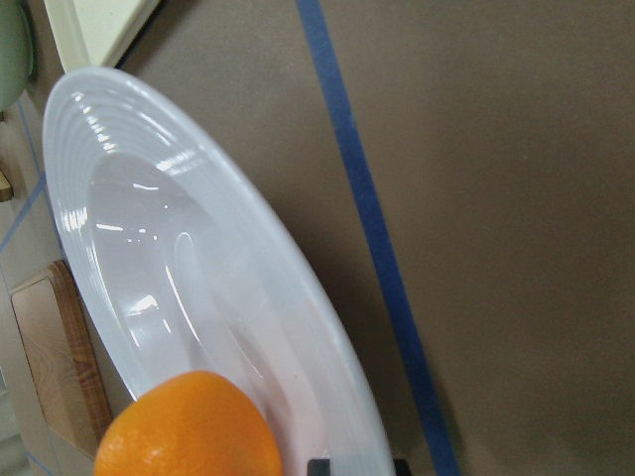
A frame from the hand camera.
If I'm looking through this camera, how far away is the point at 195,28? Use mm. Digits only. 205
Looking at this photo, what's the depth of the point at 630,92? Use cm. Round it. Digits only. 10
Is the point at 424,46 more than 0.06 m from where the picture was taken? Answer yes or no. Yes
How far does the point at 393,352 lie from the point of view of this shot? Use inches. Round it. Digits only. 6
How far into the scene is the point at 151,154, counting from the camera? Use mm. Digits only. 150
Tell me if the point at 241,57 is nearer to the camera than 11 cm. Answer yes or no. No
